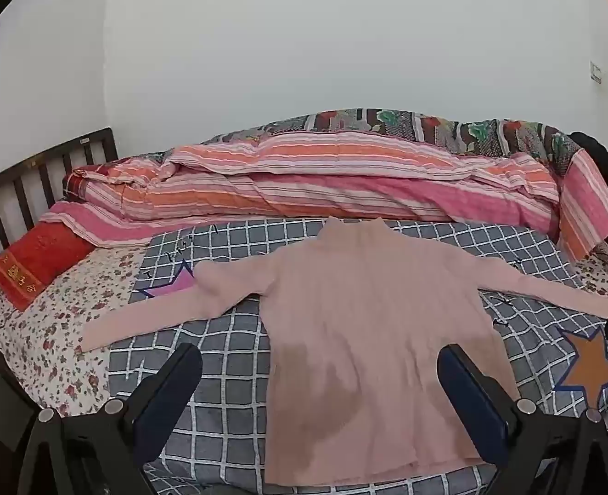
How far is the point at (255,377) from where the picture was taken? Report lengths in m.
Relative to the camera, the point at (255,377) sits at a depth of 0.325 metres.
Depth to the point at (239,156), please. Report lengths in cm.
In this image, the depth of the point at (239,156) is roughly 69.5 centimetres.
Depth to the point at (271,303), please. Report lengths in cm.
Seen from the camera, the point at (271,303) lies at a depth of 43.5 centimetres.
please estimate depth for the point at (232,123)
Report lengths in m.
The estimated depth of the point at (232,123) from the camera is 0.907 metres.
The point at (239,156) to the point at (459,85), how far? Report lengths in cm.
A straight line from the point at (239,156) to the point at (459,85) would be 70.0 centimetres long.
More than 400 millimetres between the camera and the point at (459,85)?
Yes.
